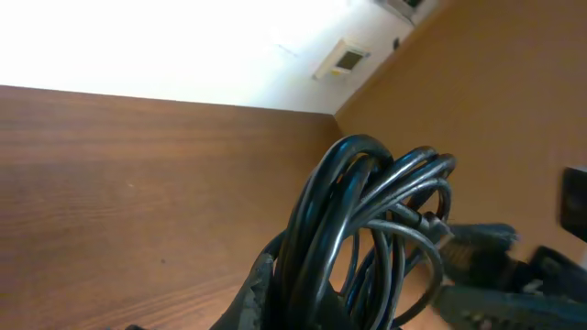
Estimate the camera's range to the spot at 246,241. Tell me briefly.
The spot at 246,241 appears at a camera distance of 55.1 cm.
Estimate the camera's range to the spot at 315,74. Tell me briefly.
The spot at 315,74 appears at a camera distance of 81.0 cm.
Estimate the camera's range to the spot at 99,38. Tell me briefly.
The spot at 99,38 appears at a camera distance of 46.6 cm.
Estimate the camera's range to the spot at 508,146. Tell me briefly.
The spot at 508,146 appears at a camera distance of 72.1 cm.
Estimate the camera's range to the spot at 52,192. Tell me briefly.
The spot at 52,192 appears at a camera distance of 41.4 cm.
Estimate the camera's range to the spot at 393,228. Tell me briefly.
The spot at 393,228 appears at a camera distance of 12.2 cm.
